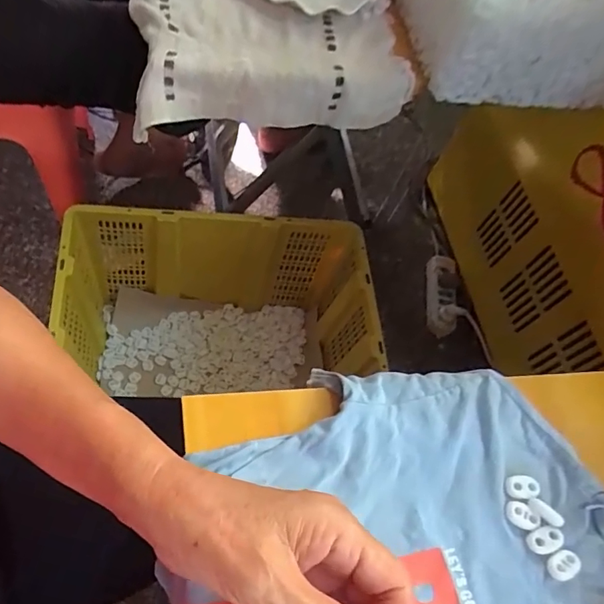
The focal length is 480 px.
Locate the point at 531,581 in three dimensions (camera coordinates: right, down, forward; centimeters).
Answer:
(14.2, 17.8, 30.4)

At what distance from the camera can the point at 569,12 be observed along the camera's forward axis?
1.892 feet

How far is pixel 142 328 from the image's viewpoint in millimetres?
908

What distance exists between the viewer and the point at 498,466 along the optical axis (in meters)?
0.340

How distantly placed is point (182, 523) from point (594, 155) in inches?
30.01

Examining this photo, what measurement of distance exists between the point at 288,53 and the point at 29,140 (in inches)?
17.67

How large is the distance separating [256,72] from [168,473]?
0.500 meters

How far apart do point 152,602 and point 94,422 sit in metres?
0.602

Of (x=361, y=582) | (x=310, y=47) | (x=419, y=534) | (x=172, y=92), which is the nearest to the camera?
(x=361, y=582)

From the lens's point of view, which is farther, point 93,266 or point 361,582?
point 93,266

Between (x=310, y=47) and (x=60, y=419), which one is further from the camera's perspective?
(x=310, y=47)

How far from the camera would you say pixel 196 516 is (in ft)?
0.648

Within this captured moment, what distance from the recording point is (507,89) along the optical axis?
2.069ft

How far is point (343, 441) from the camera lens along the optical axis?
12.39 inches

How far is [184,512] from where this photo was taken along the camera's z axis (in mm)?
199

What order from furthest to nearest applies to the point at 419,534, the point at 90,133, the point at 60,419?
1. the point at 90,133
2. the point at 419,534
3. the point at 60,419

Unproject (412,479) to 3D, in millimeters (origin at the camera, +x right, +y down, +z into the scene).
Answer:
(72, 120, 320)

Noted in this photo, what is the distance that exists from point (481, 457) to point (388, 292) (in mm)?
867

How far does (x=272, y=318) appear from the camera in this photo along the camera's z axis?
96.7 cm

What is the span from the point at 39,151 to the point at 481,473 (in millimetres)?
819

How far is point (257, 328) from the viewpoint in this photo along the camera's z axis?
939 mm

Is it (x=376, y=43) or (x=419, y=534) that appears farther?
(x=376, y=43)

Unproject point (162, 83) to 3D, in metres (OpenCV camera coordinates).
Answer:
(-0.158, -0.234, 0.551)
